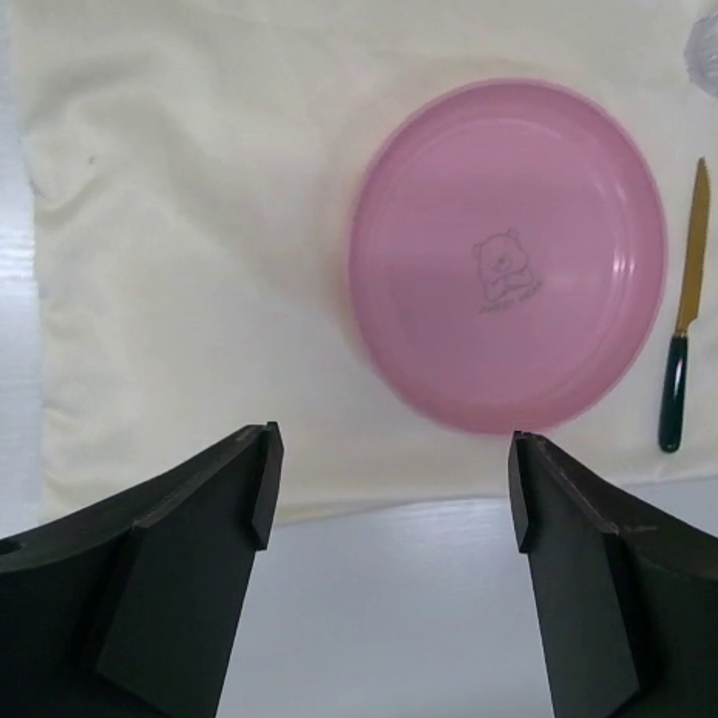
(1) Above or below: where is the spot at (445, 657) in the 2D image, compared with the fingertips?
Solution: below
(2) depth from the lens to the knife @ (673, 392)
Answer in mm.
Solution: 416 millimeters
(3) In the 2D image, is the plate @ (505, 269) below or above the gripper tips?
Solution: above
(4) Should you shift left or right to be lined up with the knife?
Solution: right
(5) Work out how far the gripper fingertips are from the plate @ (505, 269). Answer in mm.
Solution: 235 millimeters
